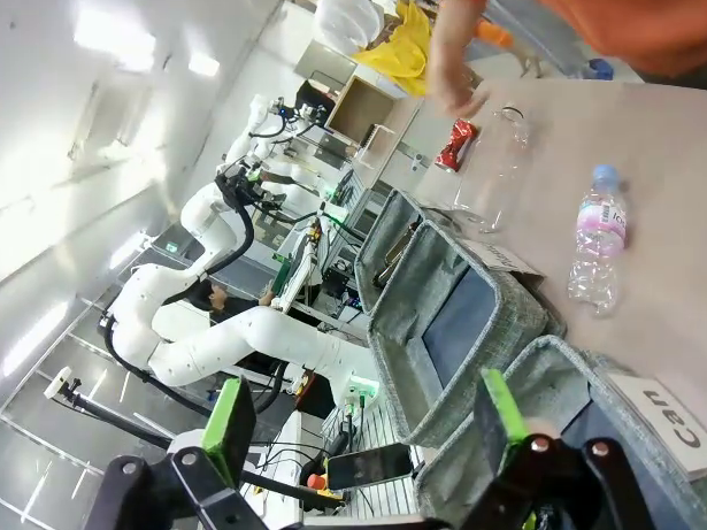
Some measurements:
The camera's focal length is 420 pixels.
- the spot at (512, 511) vs the spot at (141, 156) closest: the spot at (512, 511)
- farthest of the spot at (51, 82) and the spot at (628, 324): the spot at (51, 82)
- est. distance the spot at (309, 276) to the spot at (141, 156): 236 cm
- spatial distance the spot at (512, 511) to the spot at (535, 64): 308 cm
- depth reading for the spot at (535, 64): 250 cm
- straight-line distance the spot at (460, 494) to the spot at (628, 324): 25 cm
- depth to the spot at (309, 276): 276 cm
